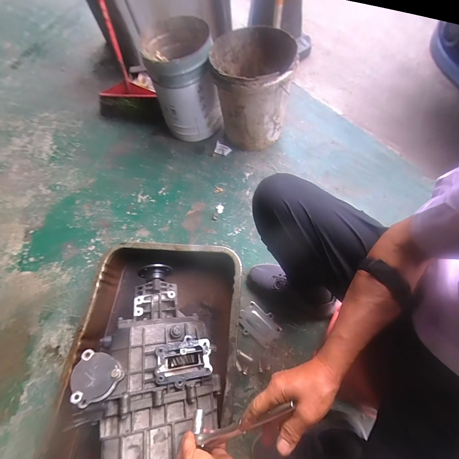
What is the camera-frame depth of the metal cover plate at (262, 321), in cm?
70.9
